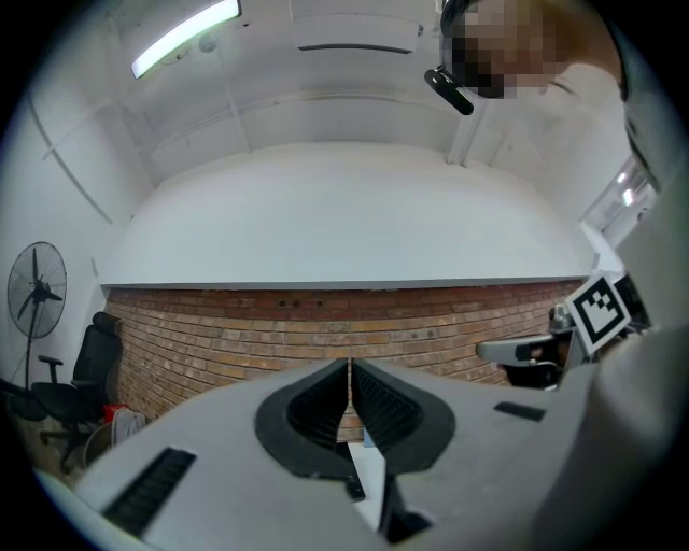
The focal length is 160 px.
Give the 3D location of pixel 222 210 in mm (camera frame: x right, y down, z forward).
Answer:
(-874, -468, 931)

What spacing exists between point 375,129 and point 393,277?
5.442ft

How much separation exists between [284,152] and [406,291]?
1.702 metres

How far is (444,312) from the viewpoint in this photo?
0.751 m

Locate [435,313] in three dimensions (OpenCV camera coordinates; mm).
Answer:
(451, 189, 750)

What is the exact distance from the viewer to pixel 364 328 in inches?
28.49

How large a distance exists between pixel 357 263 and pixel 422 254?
329 mm

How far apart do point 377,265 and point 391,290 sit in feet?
0.578

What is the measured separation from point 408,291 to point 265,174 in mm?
1384

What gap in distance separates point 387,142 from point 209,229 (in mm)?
1866

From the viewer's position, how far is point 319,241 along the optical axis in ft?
2.572

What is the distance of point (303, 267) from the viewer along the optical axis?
0.714m

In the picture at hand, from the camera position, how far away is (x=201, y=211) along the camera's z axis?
94.5cm

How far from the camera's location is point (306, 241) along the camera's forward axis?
0.784 metres

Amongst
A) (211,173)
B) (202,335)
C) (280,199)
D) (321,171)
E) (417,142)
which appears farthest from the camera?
(417,142)

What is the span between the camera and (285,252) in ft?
2.470

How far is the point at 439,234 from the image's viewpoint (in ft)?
2.688

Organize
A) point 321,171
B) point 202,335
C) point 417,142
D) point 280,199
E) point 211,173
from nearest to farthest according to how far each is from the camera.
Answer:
point 202,335 → point 280,199 → point 321,171 → point 211,173 → point 417,142

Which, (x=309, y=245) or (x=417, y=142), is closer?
(x=309, y=245)

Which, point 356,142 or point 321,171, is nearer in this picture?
point 321,171

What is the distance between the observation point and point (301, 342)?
691 mm

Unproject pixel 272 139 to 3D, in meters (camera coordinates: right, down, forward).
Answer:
(-0.805, -1.508, 1.368)

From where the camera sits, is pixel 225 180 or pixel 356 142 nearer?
pixel 225 180
